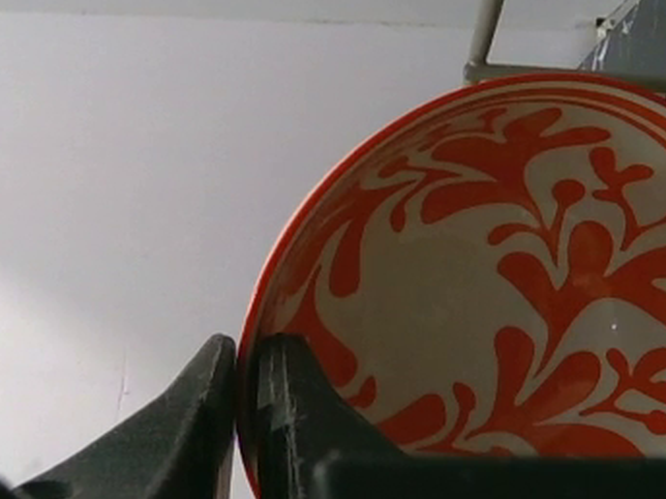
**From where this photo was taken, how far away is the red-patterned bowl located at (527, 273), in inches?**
Looks like 7.2 inches.

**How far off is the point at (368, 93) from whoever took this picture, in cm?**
58.3 centimeters, roughly.

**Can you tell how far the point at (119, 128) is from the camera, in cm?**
About 60.5 centimeters from the camera.

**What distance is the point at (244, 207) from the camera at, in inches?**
I'd say 23.6 inches.

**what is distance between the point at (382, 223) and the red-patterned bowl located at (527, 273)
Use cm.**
approx 3.9 centimeters

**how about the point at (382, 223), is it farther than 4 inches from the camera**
Yes.

